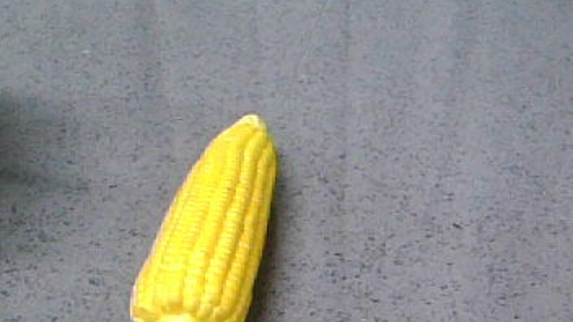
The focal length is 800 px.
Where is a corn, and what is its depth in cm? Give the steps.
Position in the image: (210, 239)
Edges: (163, 221), (263, 257)
Apparent size = √((263 − 163)² + (257 − 221)²) = 106 px
Physical size ≈ 4.9 cm
Distance from the camera = focal length × physical size ÷ apparent size = 800 × 4.9 ÷ 106 = 37.0 cm
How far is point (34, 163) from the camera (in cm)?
47.6
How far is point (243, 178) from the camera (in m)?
0.40
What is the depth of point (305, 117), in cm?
53.6
